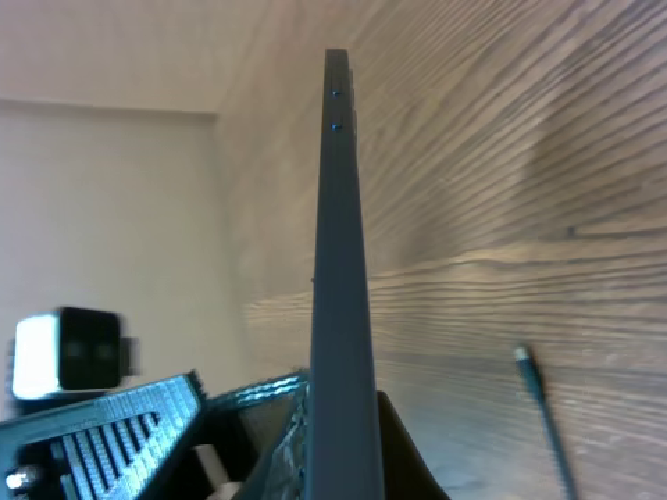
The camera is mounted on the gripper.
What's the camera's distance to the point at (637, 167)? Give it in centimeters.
19.9
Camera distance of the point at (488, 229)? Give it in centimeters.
28.8
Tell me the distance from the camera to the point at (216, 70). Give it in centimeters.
73.3
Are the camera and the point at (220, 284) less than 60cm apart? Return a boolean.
False
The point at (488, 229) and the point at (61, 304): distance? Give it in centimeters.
78.1
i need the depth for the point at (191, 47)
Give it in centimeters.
66.7
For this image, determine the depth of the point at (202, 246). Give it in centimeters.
90.7
